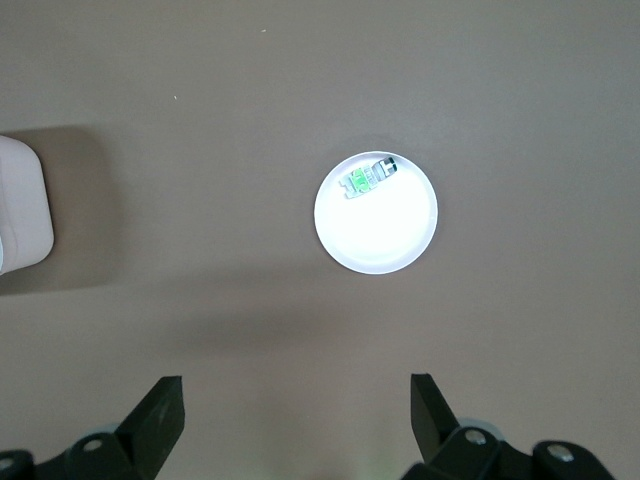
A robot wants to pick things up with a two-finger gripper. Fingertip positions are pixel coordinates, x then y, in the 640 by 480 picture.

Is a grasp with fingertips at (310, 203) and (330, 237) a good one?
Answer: No

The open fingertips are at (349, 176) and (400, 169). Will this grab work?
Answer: No

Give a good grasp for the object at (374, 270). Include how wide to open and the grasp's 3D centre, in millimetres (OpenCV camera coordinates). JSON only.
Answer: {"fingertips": [[367, 197], [382, 147]], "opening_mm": 78, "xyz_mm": [79, -103, 583]}

